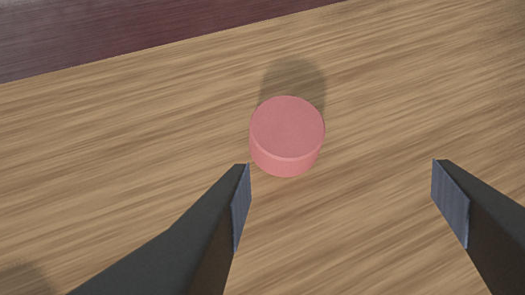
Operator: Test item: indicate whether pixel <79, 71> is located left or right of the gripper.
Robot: Relative to the gripper, pixel <79, 71> is on the left.
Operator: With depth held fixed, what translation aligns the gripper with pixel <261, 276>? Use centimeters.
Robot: Lining up the fingers on pixel <261, 276> means moving them 3.5 cm to the left and 7.3 cm down.
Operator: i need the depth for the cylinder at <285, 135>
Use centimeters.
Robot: The camera is separated from the cylinder at <285, 135> by 21.9 cm.
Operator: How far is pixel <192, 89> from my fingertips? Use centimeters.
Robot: Measured at the fingertips, my distance to pixel <192, 89> is 14.9 cm.
